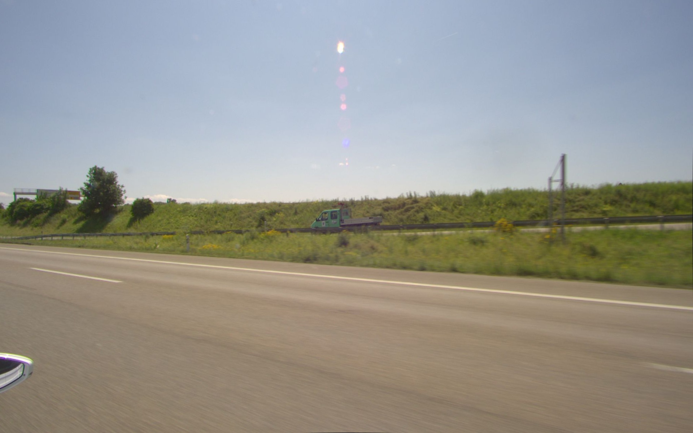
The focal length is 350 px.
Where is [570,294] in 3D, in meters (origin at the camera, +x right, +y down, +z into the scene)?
(5.06, 1.55, 8.01)

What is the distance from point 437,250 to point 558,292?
8.86 meters

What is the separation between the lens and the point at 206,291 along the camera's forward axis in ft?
27.1

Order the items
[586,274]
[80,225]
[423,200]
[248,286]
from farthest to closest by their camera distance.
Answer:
[80,225] → [423,200] → [586,274] → [248,286]

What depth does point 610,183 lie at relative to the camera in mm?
28965

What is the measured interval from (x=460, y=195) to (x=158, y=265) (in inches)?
1104

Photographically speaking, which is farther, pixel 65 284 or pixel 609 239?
pixel 609 239

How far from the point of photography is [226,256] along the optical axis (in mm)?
17720

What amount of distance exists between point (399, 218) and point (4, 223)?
8838 centimetres

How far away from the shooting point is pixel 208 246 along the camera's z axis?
1961 centimetres

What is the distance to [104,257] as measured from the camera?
17360 millimetres

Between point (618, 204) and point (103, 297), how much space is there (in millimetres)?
32382

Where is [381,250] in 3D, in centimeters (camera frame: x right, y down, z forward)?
(174, 132, 1783)

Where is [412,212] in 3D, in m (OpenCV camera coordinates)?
(6.34, -1.01, 34.27)

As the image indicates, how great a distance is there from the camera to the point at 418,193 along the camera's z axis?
36.9 metres

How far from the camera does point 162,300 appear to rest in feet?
23.7

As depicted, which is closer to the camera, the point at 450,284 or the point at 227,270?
the point at 450,284

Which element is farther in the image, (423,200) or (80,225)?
(80,225)

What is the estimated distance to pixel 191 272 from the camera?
463 inches

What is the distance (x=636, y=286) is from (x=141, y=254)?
21.1 m

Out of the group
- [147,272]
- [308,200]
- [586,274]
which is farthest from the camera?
[308,200]

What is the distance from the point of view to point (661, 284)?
923 cm

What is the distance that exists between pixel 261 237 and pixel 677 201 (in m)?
28.9
